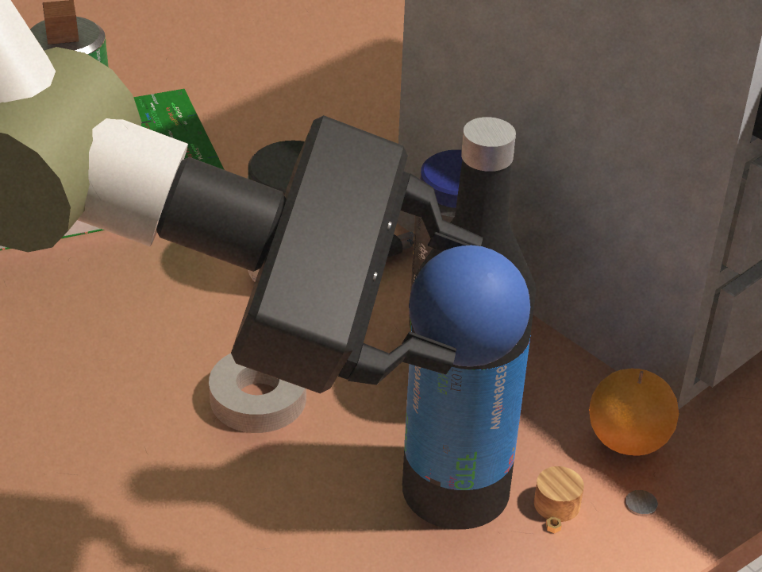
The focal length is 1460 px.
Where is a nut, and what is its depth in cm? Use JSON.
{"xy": [553, 521], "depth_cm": 100.2}
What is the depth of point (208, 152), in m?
1.289
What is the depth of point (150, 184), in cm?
74.3
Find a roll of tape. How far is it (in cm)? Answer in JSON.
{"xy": [249, 406], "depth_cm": 105.5}
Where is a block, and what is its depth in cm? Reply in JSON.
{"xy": [60, 21], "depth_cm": 117.5}
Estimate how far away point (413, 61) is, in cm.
114.5
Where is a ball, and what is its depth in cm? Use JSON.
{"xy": [471, 303], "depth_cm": 75.9}
